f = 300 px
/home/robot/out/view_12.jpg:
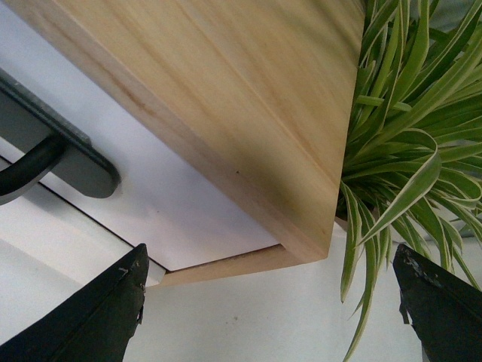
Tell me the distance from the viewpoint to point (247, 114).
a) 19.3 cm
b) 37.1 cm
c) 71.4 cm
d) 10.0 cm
d)
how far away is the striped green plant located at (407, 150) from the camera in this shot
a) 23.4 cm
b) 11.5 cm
a)
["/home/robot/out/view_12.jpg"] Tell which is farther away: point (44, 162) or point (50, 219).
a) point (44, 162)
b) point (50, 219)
b)
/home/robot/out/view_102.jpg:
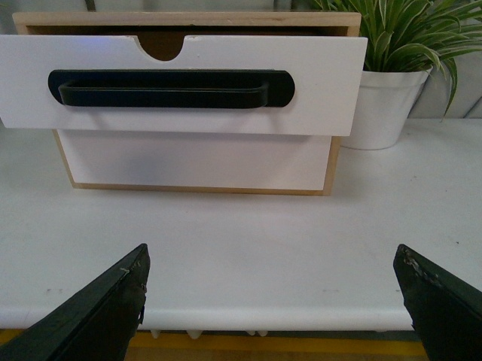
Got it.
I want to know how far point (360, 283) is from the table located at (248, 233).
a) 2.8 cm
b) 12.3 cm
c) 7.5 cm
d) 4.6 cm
b)
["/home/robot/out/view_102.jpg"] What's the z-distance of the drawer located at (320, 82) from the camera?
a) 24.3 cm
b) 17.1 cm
a)
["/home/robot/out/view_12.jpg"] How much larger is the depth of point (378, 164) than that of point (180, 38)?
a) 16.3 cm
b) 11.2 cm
a)
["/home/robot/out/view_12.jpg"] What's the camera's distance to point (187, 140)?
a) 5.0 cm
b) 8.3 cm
b)
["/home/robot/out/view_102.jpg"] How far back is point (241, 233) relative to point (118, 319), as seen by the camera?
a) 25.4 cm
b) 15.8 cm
a)
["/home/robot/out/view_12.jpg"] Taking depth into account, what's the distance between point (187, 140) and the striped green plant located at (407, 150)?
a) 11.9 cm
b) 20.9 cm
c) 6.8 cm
b)
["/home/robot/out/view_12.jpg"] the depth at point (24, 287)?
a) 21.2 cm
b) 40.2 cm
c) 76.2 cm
a)
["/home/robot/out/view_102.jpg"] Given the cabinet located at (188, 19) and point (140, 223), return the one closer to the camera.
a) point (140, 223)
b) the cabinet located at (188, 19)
b)
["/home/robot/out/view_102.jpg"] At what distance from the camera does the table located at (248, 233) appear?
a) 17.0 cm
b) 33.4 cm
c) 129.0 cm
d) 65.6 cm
b)
